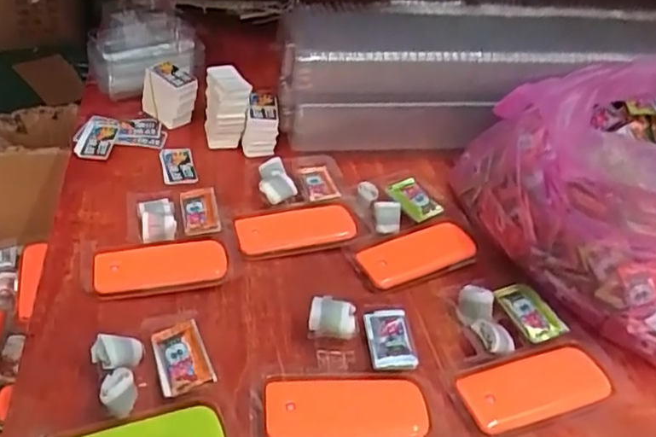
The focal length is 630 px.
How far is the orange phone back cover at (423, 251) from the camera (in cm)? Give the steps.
Edges: (363, 273), (469, 235)
Physical size parallel to the image plane ≈ 9.6 cm
Apparent size = √((469 - 363)² + (273 - 235)²) = 113 px
Distance = focal length × physical size / apparent size = 630 × 9.6 / 113 = 53.5 cm
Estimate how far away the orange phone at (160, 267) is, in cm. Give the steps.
Edges: (92, 276), (227, 257)
Physical size parallel to the image plane ≈ 10.8 cm
Apparent size = √((227 - 92)² + (276 - 257)²) = 136 px
Distance = focal length × physical size / apparent size = 630 × 10.8 / 136 = 50.0 cm
